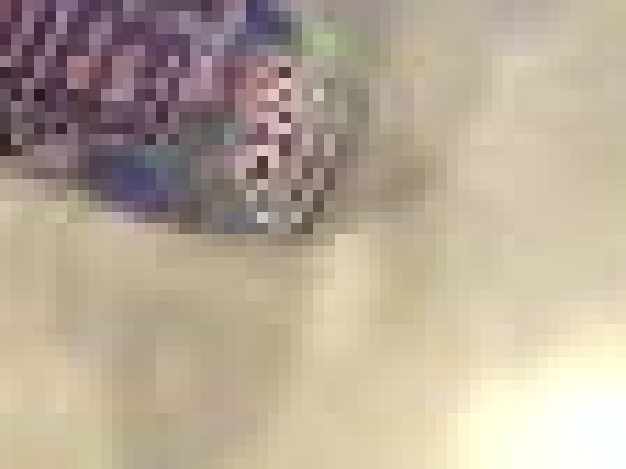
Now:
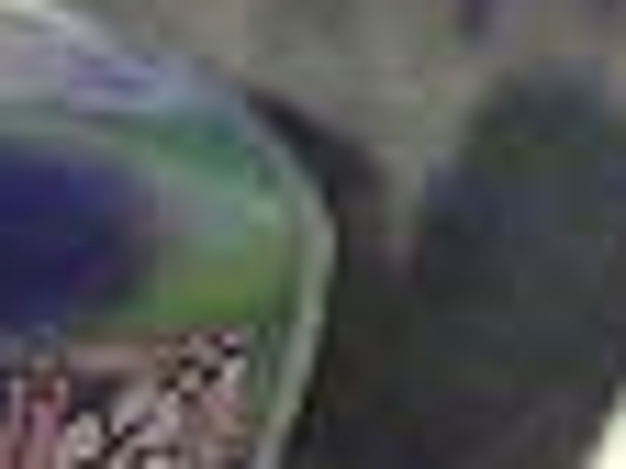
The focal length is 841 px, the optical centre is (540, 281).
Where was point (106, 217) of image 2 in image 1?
[284, 21]
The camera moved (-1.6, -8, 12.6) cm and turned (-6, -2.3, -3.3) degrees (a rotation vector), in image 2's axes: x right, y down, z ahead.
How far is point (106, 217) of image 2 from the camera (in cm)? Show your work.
Match in image 1: (284, 21)
Lens distortion: too large to triangulate
Depth by eye ≈ 6.0 cm
